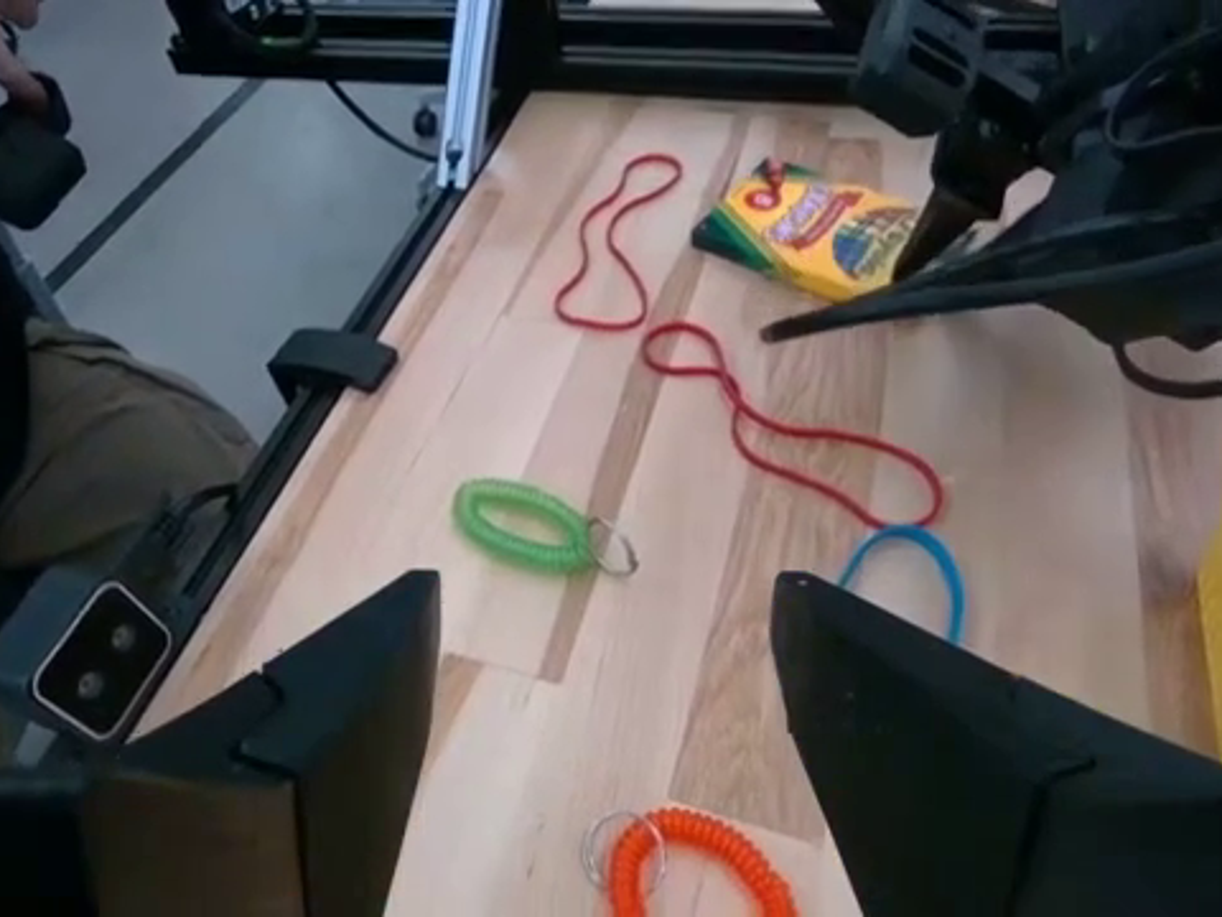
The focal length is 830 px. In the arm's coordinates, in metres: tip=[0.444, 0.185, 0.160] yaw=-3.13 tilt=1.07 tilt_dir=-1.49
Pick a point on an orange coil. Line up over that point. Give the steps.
Orange coil: at (688, 854)
Where the gripper would land: (646, 909)
Error right in the picture ≈ 0.014 m
Error up in the picture ≈ 0.014 m
Picture right, in the arm's axes = (cos(yaw), sin(yaw)) = (cos(-3.13), sin(-3.13)) = (-1.000, -0.012)
Picture up, in the arm's axes = (-sin(yaw), cos(yaw)) = (0.012, -1.000)
Move = error right × picture right + error up × picture up = 0.014 × (-1.000, -0.012) + 0.014 × (0.012, -1.000) = (-0.014, -0.014) m
Target = tip + move = (0.444, 0.185) + (-0.014, -0.014) = (0.430, 0.171) m
Length of the move = √((-0.014)² + (-0.014)²) = 0.01980 m
Lined up to begin with (within 0.02 m)? 0.01980 < 0.02, so yes
